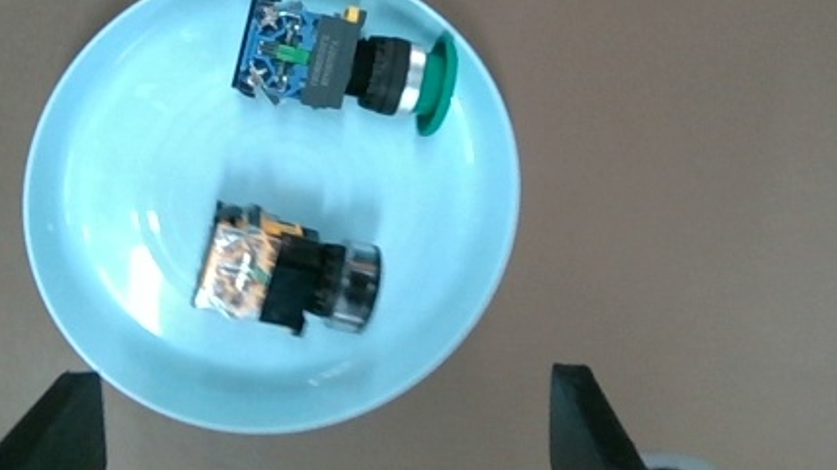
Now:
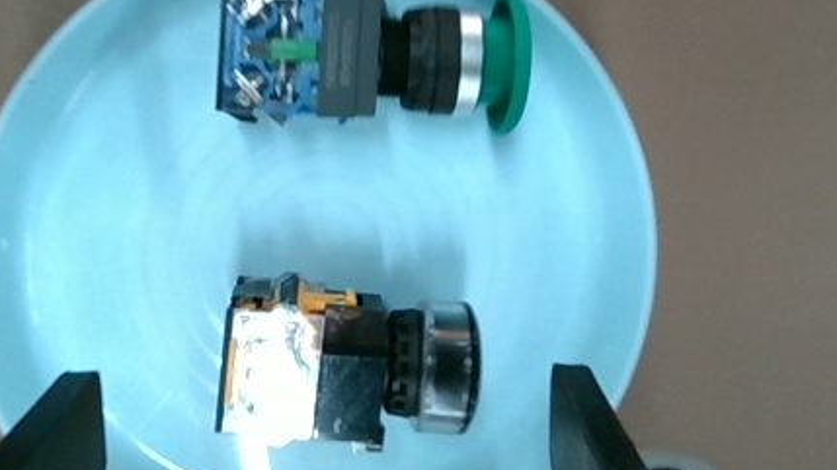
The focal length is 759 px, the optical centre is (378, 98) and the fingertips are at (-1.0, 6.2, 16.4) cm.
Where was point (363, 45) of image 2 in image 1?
[342, 60]
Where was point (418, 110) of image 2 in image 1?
[370, 109]
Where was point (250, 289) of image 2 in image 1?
[227, 212]
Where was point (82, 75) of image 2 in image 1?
[131, 41]
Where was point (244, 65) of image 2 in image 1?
[256, 59]
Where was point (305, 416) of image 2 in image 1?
[254, 304]
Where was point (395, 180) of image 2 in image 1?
[342, 151]
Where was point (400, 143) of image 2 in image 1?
[351, 126]
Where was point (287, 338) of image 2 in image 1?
[251, 250]
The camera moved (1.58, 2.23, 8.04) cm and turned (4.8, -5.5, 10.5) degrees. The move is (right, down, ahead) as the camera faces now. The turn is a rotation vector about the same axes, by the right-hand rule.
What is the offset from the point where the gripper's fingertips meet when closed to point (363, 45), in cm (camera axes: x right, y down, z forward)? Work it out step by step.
Same point in image 1: (342, 60)
Lens distortion: small
Without the rotation = (342, 60) rotated by (-4.8, 5.5, -10.5) degrees = (414, 124)
Shift in y = 124 - 45 = 79 px
Pixels from centre = 124 - 98 = 26 px
Depth = (focal length × move down - pixels from centre × move ahead) / shift = (759 × 2.23 - 26 × 8.04) / 79 = (1692.57 - 209.04) / 79 = 1483.53 / 79 = 18.8 cm
Right of the camera = (x - centre x) × depth / focal length = (363 - 378) × 18.8 / 759 = -0.4 cm
Down from the camera = (y - centre y) × depth / focal length = (45 - 98) × 18.8 / 759 = -1.3 cm
Offset = (right, down, depth) - fingertips = (-0.4, -1.3, 18.8) - (-1.0, 6.2, 16.4) = (0.6, -7.5, 2.4) cm
Would the fingertips close on that exact spot? no
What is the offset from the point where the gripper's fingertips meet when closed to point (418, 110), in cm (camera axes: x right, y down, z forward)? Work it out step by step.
Same point in image 1: (370, 109)
Lens distortion: small
Without the rotation = (370, 109) rotated by (-4.8, 5.5, -10.5) degrees = (451, 167)
Shift in y = 167 - 110 = 57 px
Pixels from centre = 167 - 98 = 69 px
Depth = (focal length × move down - pixels from centre × move ahead) / shift = (759 × 2.23 - 69 × 8.04) / 57 = (1692.57 - 554.76) / 57 = 1137.81 / 57 = 20.0 cm
Right of the camera = (x - centre x) × depth / focal length = (418 - 378) × 20.0 / 759 = 1.1 cm
Down from the camera = (y - centre y) × depth / focal length = (110 - 98) × 20.0 / 759 = 0.3 cm
Offset = (right, down, depth) - fingertips = (1.1, 0.3, 20.0) - (-1.0, 6.2, 16.4) = (2.1, -5.9, 3.6) cm
Would the fingertips close on that exact spot? no
